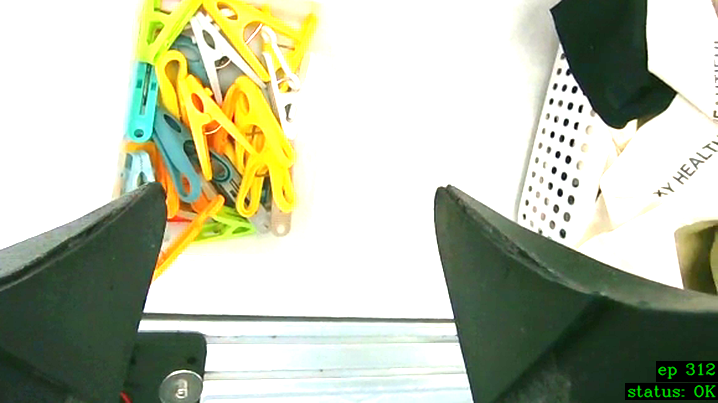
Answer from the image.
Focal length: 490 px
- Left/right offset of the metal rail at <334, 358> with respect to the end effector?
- Right by 1.7cm
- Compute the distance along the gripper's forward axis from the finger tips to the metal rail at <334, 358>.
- 2.3cm
